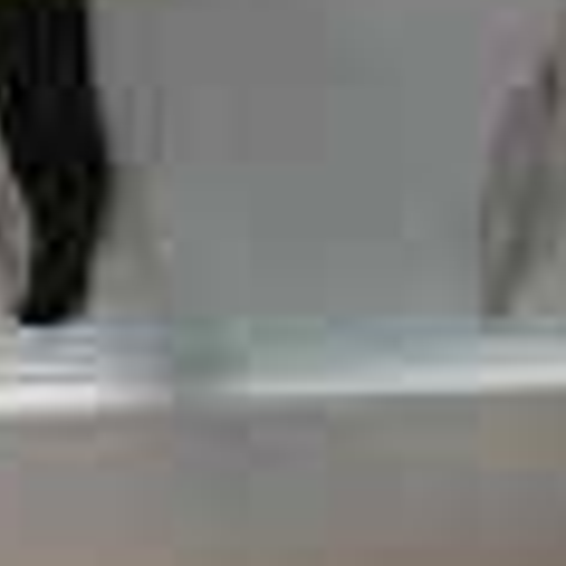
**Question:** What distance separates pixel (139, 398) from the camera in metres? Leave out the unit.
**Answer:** 0.323

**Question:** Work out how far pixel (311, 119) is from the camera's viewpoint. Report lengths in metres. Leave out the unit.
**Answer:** 0.263

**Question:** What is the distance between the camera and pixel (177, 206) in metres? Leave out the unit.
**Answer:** 0.279

